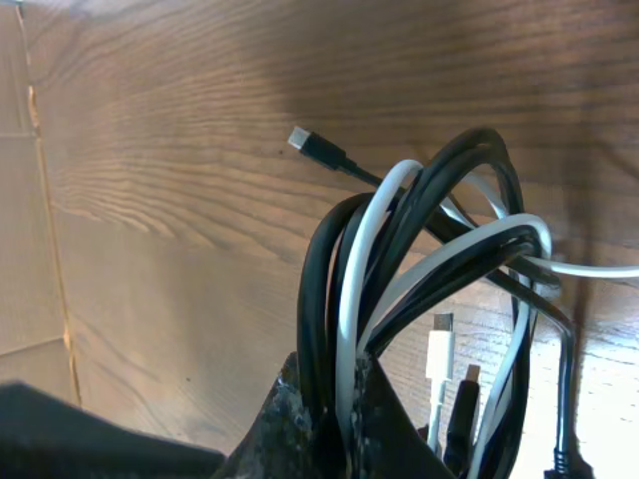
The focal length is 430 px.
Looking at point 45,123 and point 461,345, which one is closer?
point 461,345

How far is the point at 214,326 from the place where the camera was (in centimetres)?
38.8

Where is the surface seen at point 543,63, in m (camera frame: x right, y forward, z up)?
(0.085, 0.161, 0.067)

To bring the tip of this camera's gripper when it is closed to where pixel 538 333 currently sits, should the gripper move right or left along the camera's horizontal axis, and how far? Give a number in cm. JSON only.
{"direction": "right", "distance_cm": 9.1}

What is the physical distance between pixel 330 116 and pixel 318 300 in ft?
0.602

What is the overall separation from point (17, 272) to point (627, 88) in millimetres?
902

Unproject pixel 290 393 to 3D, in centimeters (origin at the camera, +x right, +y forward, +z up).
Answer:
(-0.5, 7.7, -2.7)

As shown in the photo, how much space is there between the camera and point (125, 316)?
22.28 inches

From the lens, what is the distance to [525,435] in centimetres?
19.0

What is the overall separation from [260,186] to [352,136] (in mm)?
93

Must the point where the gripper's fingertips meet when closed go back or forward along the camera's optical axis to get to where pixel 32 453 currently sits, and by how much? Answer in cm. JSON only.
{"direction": "forward", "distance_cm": 3.0}

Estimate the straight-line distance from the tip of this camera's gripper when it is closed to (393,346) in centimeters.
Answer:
15.1

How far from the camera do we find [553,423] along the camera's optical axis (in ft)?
0.591

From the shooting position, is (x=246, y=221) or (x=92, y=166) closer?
(x=246, y=221)

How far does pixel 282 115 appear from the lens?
27.4 cm

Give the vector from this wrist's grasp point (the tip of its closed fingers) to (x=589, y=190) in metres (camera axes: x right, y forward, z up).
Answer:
(0.099, 0.062, 0.052)

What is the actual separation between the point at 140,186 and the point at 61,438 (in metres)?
0.375

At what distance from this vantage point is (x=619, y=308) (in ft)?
0.511

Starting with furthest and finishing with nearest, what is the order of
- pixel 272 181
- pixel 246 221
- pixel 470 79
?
pixel 246 221 > pixel 272 181 > pixel 470 79

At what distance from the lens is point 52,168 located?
725mm

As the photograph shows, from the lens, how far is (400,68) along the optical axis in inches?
8.14

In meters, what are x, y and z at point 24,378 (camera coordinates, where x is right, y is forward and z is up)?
(-0.545, 0.794, -0.257)

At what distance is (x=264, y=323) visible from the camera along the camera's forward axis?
0.328 meters

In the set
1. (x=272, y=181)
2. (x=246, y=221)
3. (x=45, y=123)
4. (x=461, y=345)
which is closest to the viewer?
(x=461, y=345)

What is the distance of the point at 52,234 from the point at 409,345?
0.787 m

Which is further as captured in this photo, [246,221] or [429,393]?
[246,221]

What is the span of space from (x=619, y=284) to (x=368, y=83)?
5.69 inches
